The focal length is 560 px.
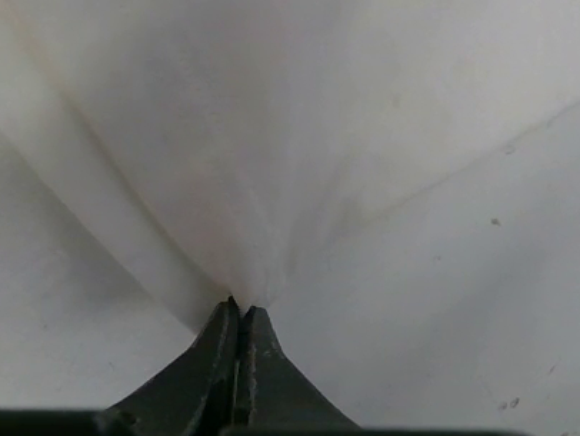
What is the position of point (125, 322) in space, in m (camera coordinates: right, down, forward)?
(-0.049, 0.031, 0.161)

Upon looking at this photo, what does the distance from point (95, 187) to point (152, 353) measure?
0.06 meters

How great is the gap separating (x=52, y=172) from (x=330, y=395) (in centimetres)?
11.8

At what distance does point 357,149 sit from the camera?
160mm

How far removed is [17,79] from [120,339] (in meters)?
0.08

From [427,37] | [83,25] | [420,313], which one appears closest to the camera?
[83,25]

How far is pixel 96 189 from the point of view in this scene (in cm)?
14.5

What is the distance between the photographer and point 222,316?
13.1 cm

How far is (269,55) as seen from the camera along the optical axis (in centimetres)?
14.3

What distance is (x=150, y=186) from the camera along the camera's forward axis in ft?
0.49

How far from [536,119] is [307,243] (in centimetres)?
7.9

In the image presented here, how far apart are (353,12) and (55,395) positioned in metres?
0.14

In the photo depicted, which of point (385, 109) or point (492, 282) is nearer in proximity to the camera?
point (385, 109)

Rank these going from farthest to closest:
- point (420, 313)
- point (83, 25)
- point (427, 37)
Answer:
point (420, 313)
point (427, 37)
point (83, 25)

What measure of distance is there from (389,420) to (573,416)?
8.8 centimetres

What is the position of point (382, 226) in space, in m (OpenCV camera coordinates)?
(0.028, 0.003, 0.173)

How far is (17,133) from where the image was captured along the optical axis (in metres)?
0.13

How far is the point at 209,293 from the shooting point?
0.17 metres

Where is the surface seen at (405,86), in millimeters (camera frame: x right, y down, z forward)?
(32, -36, 157)

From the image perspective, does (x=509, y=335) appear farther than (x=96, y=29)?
Yes

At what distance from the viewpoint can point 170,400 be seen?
82 millimetres

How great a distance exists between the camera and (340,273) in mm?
175

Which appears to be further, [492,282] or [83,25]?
[492,282]
